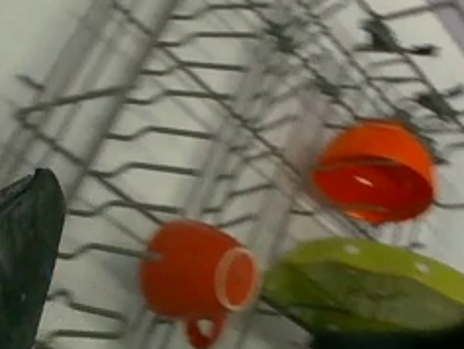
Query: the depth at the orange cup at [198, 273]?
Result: 18.2 inches
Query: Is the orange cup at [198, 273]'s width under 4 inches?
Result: yes
